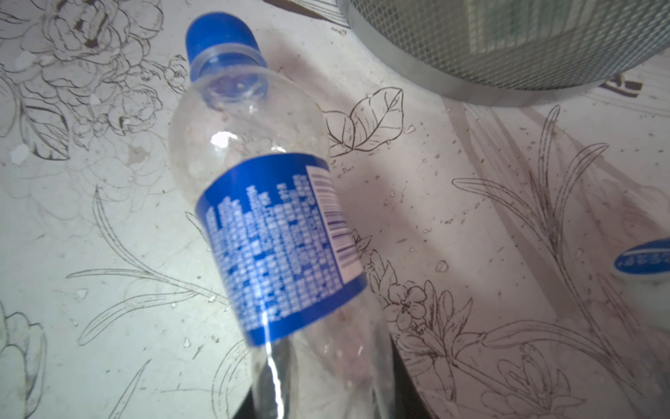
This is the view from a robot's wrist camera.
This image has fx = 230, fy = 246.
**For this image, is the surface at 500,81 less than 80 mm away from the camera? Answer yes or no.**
no

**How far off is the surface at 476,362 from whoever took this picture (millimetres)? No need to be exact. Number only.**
115

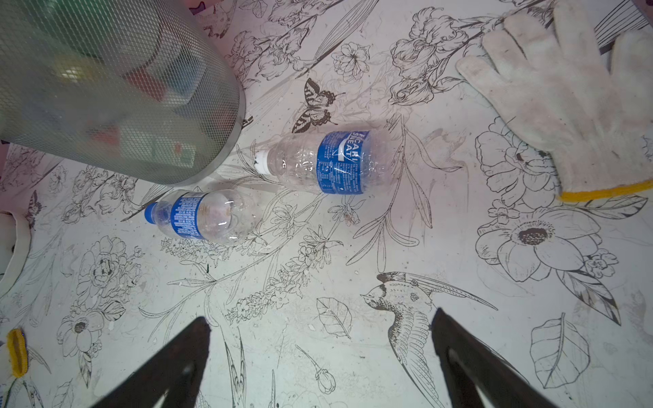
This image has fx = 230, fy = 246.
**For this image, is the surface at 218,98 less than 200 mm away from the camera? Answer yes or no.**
no

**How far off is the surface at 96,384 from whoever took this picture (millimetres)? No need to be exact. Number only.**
320

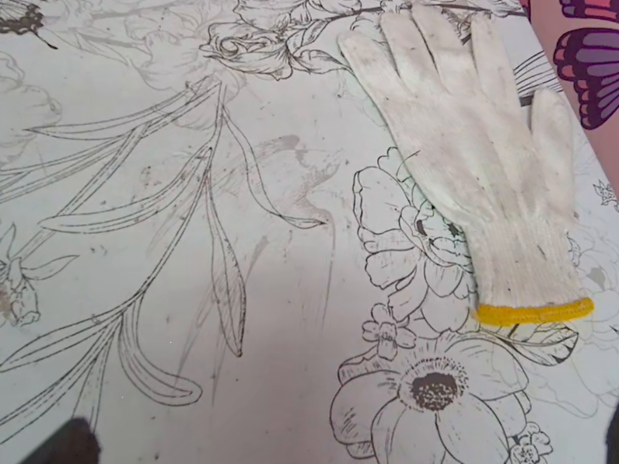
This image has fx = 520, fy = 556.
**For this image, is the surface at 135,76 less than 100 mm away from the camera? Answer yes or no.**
no

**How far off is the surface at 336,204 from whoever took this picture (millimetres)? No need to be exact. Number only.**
270

